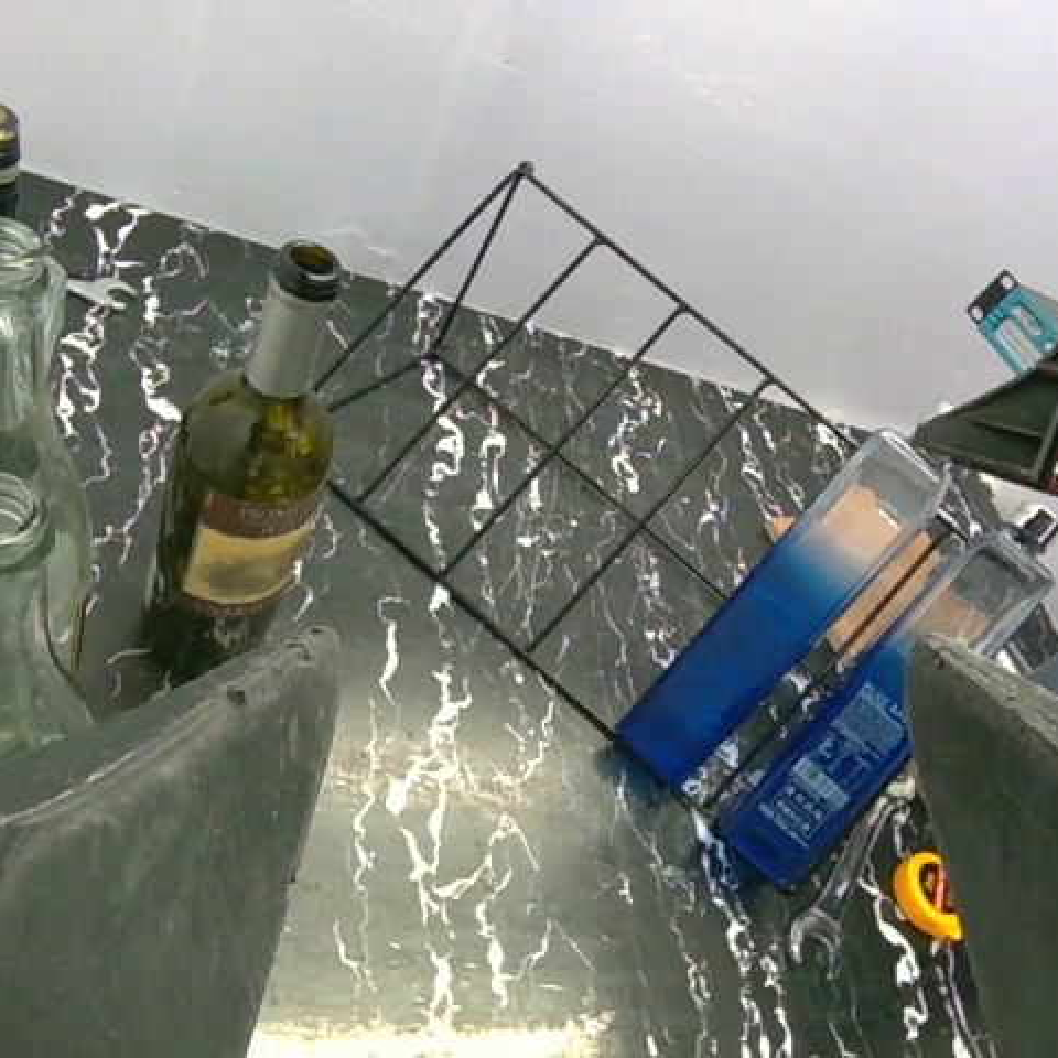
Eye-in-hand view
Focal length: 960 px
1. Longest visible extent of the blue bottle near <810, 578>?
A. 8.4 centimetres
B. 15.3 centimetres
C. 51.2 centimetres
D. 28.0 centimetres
D.
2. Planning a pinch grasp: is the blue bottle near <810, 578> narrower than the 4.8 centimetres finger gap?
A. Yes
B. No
B.
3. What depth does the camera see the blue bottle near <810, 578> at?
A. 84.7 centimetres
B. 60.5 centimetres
B.
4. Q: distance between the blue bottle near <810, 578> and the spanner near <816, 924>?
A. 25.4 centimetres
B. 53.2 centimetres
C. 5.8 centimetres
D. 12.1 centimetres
A.
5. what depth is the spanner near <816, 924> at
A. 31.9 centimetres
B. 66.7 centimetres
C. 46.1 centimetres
B.
